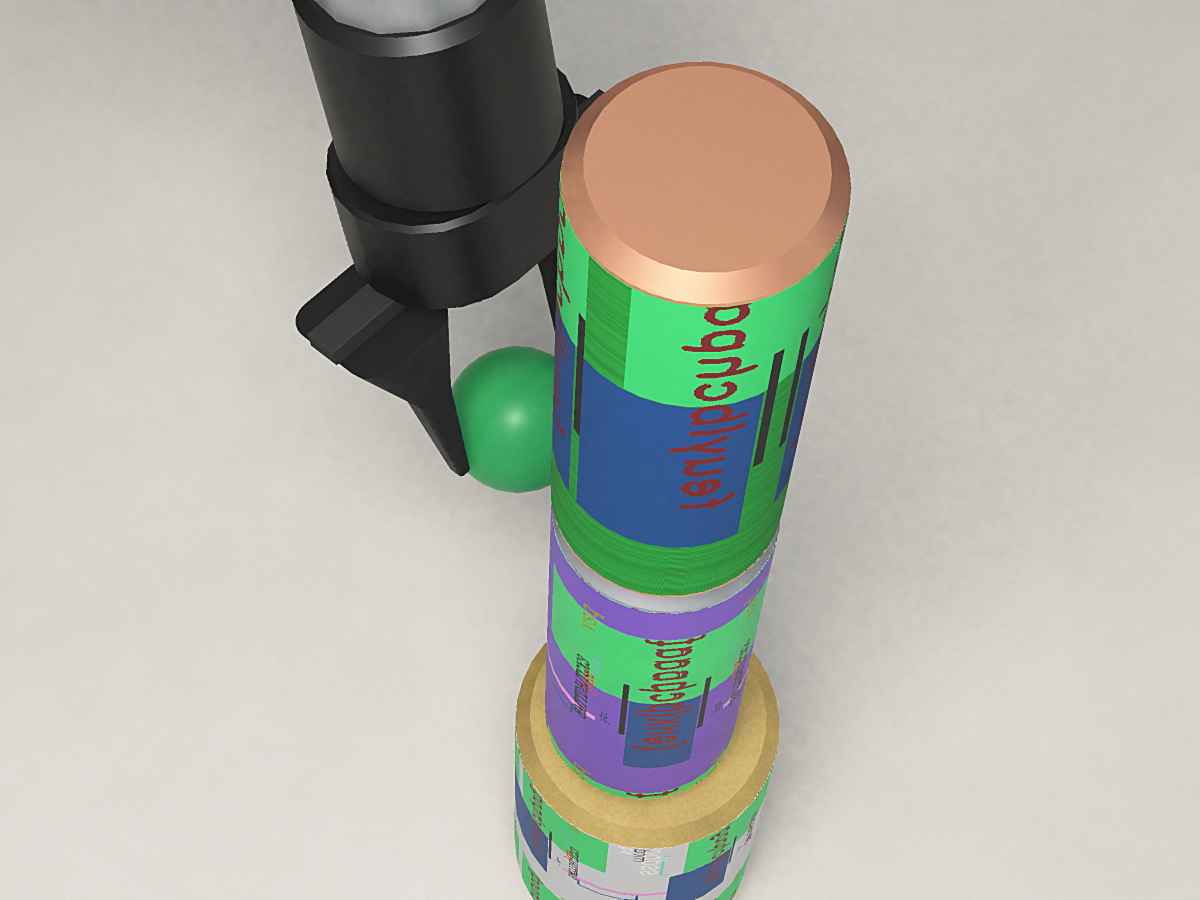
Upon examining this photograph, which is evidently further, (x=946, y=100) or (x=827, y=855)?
(x=946, y=100)

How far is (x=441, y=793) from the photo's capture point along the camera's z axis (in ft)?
2.55

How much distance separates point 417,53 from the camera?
0.54 metres

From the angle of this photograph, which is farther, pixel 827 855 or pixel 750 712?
pixel 827 855

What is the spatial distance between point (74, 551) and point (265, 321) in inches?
4.24

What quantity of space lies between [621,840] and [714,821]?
2.6cm

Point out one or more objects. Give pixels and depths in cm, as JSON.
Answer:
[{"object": "ball", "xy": [508, 418], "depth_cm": 68.6}]

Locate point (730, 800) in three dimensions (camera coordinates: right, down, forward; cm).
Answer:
(3.6, 9.6, 66.4)

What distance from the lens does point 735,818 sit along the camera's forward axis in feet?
2.19

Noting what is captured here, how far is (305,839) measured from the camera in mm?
769

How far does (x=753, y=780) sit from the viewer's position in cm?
66.8

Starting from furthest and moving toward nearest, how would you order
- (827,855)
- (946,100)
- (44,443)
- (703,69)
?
(946,100), (44,443), (827,855), (703,69)

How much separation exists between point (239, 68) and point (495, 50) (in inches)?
14.83

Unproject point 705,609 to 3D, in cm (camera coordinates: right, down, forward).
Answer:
(2.4, 3.6, 55.0)

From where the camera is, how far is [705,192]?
435 mm

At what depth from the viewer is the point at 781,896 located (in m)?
0.77

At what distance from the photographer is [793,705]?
2.611ft

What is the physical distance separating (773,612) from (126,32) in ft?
1.09
